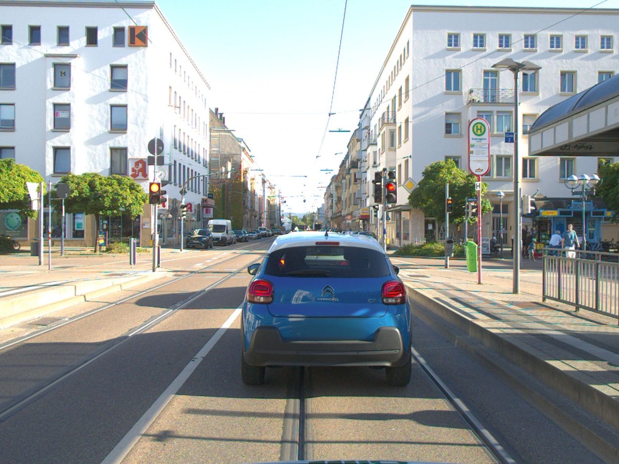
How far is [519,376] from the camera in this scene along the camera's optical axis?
6089 millimetres

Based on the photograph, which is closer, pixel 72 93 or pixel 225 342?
pixel 225 342

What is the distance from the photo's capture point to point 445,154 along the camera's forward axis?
4816 centimetres

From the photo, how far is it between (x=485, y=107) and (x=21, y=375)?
1777 inches

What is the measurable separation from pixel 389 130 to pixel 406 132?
521 cm

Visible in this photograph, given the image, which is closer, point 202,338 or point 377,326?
point 377,326

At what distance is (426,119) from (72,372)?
44.0m

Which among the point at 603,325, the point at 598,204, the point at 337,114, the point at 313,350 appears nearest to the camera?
the point at 313,350

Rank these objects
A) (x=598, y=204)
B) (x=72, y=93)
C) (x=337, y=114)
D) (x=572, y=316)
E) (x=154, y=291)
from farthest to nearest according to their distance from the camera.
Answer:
(x=72, y=93) > (x=598, y=204) > (x=337, y=114) > (x=154, y=291) > (x=572, y=316)

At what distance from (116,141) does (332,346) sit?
45581 millimetres

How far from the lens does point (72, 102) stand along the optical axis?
157ft

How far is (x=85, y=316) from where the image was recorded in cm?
1132

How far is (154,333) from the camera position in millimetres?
9325

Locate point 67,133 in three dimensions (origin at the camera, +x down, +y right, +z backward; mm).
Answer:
(-7103, -18336, -47819)

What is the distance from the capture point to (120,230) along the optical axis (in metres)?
52.3

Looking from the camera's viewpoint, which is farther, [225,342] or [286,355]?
[225,342]

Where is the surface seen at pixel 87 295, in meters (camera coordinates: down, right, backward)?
(1.29, -4.72, -13.40)

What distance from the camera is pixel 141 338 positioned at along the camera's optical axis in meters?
8.88

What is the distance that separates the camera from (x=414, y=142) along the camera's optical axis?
48149mm

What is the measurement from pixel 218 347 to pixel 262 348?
2516mm

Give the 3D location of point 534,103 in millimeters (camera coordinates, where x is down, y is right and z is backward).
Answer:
(-9569, 17491, -48184)

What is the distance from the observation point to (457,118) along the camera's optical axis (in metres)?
48.4

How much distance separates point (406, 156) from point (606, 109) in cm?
4542
